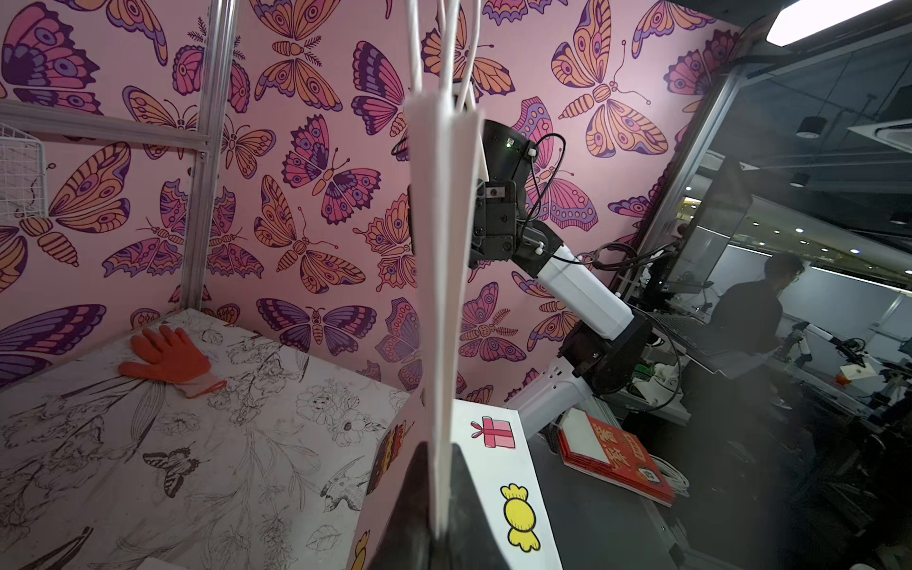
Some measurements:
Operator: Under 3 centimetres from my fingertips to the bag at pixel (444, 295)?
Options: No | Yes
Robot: No
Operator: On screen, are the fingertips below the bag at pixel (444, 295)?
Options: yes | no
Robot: yes
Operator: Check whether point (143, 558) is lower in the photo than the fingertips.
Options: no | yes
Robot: yes
